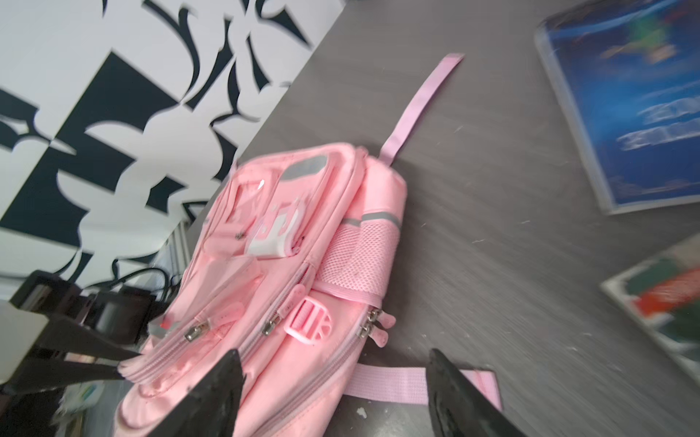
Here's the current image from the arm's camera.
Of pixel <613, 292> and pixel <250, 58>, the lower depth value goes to pixel <613, 292>.
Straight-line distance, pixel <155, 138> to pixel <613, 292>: 78.9 cm.
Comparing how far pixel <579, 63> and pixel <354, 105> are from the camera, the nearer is pixel <579, 63>.
